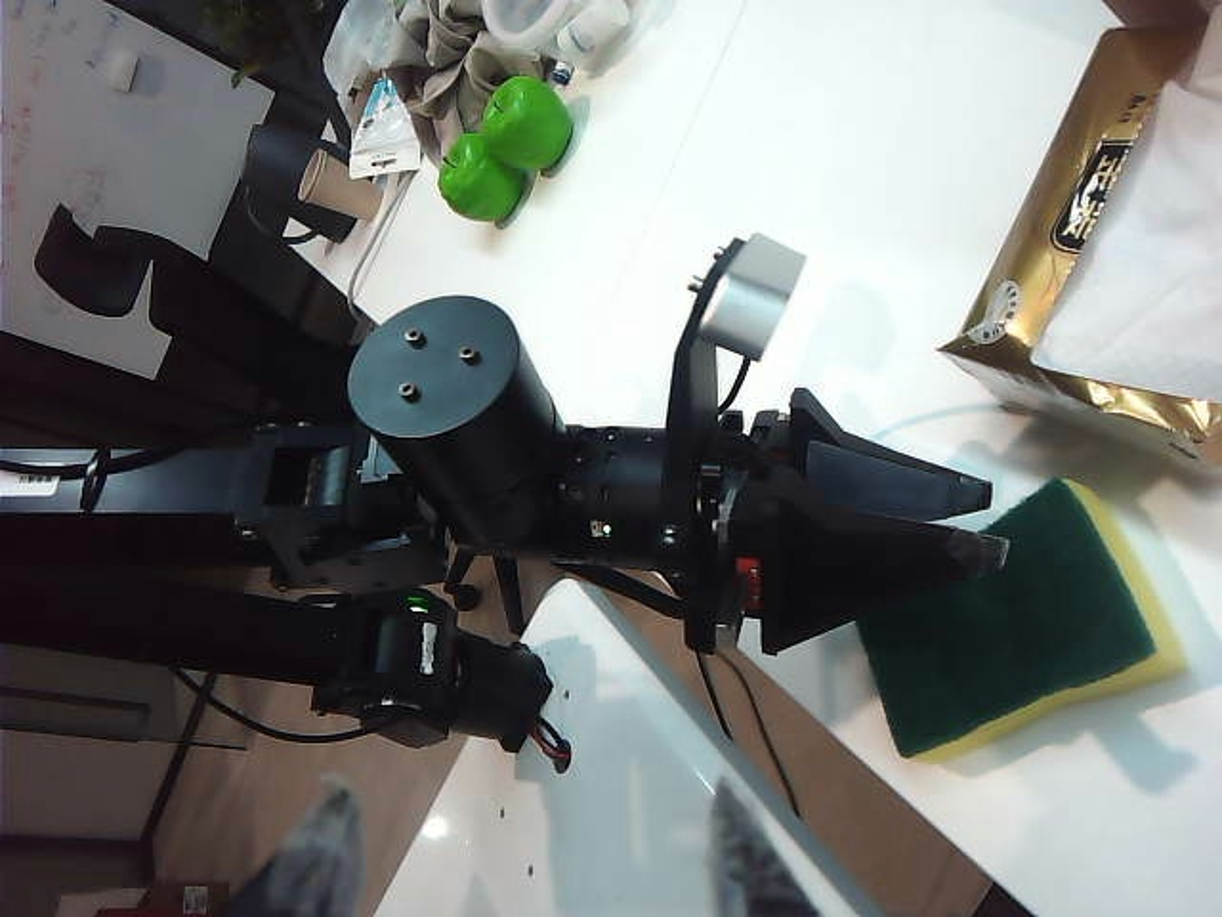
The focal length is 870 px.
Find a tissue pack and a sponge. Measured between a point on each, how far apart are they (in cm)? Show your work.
Tissue pack: at (1131, 65), depth ~ 30.5 cm
Sponge: at (986, 654), depth ~ 32.1 cm
Difference in the image plane ~ 21.5 cm
Depth difference = 32.1 - 30.5 = 1.6 cm
Straight-line distance = sqrt(difference in the image plane**2 + depth difference**2) = sqrt(21.5**2 + 1.6**2) = 21.6 cm
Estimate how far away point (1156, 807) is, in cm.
28.6
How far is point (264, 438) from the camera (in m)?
0.364
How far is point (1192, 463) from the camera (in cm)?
29.6
